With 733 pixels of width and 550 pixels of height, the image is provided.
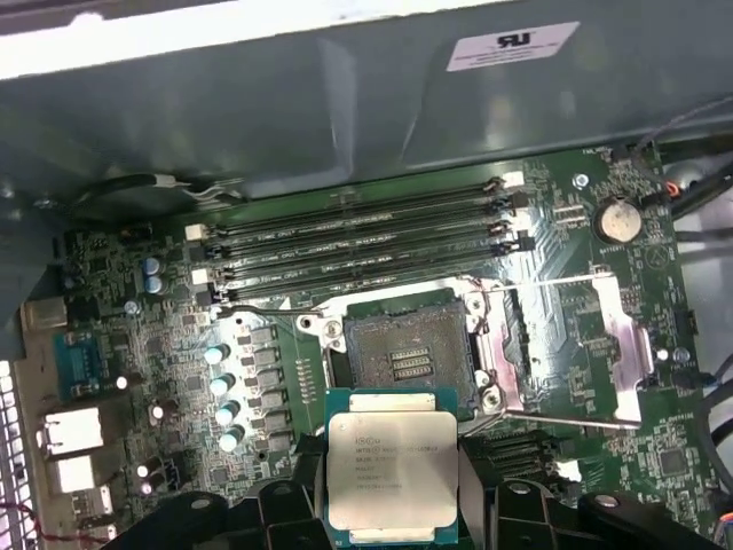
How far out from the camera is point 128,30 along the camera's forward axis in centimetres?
7.4

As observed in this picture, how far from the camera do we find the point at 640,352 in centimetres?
16.5

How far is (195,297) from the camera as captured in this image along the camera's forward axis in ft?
0.68

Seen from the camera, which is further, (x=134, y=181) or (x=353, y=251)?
(x=353, y=251)

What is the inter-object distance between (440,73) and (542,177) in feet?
0.41

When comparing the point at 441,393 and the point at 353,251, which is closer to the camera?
the point at 441,393

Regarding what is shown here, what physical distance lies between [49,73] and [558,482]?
0.774 ft

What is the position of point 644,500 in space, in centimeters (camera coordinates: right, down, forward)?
(14.0, 11.0, 22.5)

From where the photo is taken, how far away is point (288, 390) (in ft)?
0.73

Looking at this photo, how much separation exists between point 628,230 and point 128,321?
0.819ft

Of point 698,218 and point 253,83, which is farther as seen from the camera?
point 698,218

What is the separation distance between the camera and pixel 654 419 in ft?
0.74

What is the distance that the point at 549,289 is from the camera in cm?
22.6

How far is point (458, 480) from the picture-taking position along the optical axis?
141 mm

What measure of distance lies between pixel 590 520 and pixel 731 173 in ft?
0.74

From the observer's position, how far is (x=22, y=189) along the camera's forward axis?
0.15 m

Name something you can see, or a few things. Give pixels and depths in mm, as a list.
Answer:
- socket [407, 356]: 220 mm
- cpu [392, 472]: 143 mm

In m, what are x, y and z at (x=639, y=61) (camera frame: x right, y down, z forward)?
(0.084, -0.067, 0.138)
